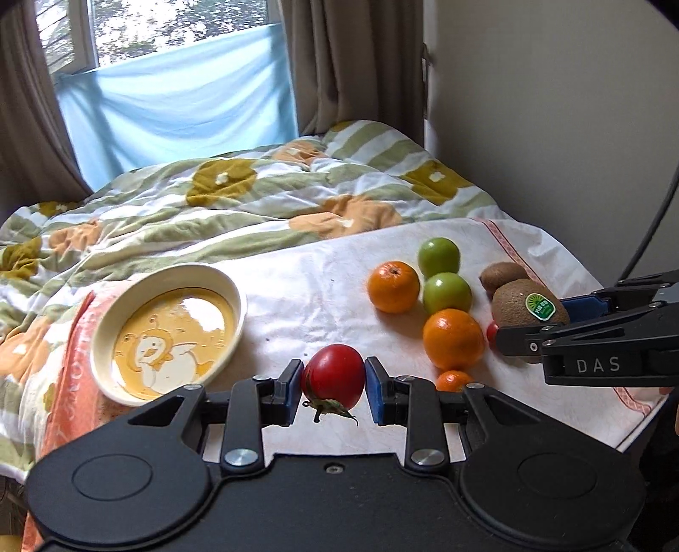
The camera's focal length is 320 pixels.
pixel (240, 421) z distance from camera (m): 0.079
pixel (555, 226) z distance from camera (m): 0.812
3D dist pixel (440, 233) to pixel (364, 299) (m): 0.182
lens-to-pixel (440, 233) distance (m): 0.454
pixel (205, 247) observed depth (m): 0.763
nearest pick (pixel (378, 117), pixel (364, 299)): pixel (364, 299)
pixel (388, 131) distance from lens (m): 1.084
